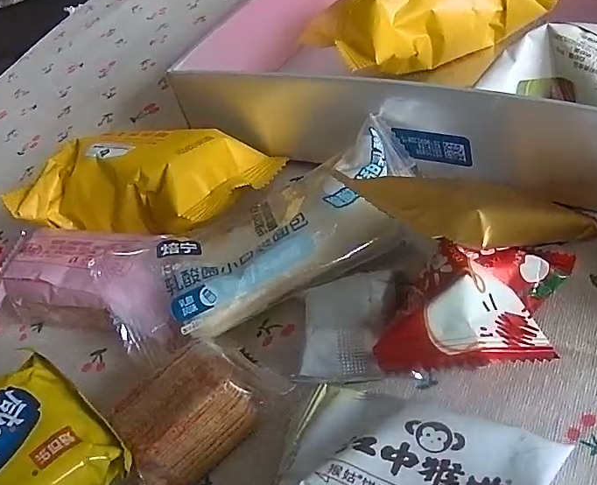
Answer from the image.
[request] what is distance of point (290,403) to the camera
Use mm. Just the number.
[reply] 200
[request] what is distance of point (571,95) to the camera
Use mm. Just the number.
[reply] 225
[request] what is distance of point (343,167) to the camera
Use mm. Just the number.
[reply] 231
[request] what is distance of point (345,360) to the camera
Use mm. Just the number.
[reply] 184
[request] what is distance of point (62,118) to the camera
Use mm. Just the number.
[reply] 405
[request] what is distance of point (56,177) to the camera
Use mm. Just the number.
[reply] 277
